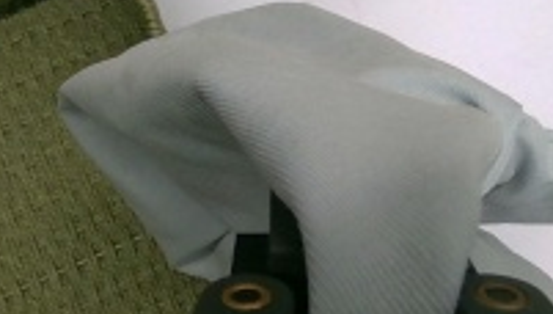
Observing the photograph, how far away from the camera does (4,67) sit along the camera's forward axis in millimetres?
398

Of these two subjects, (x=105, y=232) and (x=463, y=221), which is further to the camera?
(x=105, y=232)

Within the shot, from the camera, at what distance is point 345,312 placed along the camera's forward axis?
7.6 centimetres

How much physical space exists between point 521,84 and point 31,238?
0.35 meters

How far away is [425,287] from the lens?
0.08 metres

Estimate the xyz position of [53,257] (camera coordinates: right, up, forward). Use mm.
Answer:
(-144, -65, 383)

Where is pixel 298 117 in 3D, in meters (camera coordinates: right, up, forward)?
(0.003, 0.006, 0.088)

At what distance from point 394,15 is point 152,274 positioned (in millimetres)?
246

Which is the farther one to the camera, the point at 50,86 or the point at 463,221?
the point at 50,86

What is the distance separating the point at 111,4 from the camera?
1.340ft

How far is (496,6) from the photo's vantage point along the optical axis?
1.429 feet

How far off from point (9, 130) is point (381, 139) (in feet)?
1.19

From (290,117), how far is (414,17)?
367 mm

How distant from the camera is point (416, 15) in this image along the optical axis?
43.0 centimetres

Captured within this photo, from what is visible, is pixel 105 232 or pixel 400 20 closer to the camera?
pixel 105 232

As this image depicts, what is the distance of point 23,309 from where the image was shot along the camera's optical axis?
0.38 m

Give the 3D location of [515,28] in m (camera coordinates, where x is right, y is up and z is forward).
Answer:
(0.174, 0.093, 0.434)

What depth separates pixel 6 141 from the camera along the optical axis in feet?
1.28

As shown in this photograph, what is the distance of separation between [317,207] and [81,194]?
337mm

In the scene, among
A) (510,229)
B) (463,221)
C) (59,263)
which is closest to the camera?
(463,221)

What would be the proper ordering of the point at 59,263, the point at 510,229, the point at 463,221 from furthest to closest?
1. the point at 510,229
2. the point at 59,263
3. the point at 463,221

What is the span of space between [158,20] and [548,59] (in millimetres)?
290

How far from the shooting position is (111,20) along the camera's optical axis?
1.335 ft
